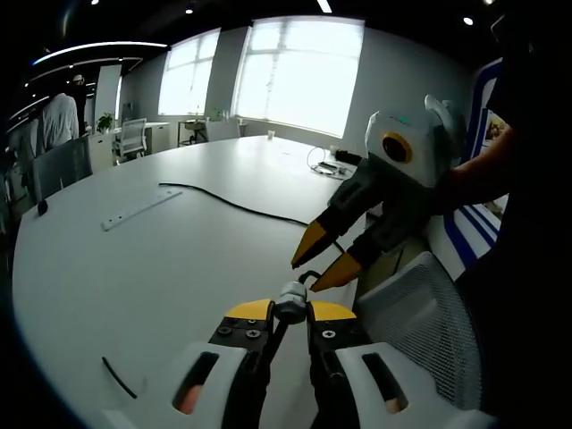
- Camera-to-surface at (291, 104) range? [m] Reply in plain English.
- The camera is separated from the surface at (291, 104) by 2.26 m.
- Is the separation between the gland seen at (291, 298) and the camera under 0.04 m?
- Nope
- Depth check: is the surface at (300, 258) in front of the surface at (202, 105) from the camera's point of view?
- Yep
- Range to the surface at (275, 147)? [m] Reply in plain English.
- In camera coordinates, the surface at (275, 147) has a depth of 1.44 m.
